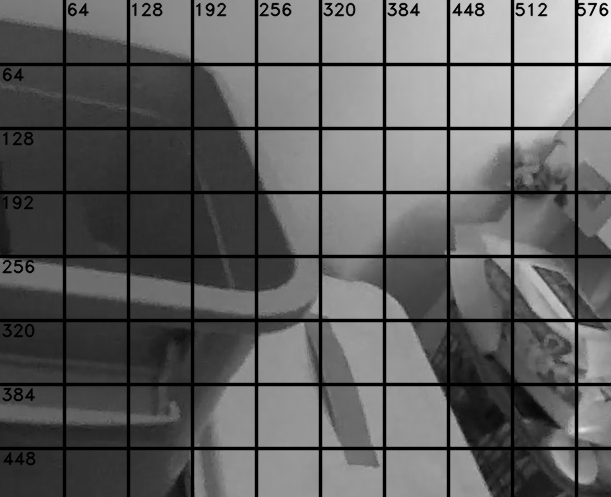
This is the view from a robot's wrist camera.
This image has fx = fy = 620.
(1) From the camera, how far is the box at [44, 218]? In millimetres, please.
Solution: 256
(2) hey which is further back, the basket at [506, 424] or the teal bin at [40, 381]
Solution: basket
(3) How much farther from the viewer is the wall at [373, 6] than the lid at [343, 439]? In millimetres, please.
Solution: 116
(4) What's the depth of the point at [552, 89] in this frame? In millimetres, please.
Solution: 547
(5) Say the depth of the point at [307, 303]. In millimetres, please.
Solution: 205
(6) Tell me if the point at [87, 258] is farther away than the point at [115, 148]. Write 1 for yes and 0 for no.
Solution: 0
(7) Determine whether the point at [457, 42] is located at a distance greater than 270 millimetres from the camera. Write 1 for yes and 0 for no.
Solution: 1
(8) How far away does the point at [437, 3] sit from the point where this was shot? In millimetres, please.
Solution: 480
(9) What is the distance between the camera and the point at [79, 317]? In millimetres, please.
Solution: 174
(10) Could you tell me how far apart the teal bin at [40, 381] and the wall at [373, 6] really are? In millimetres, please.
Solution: 404
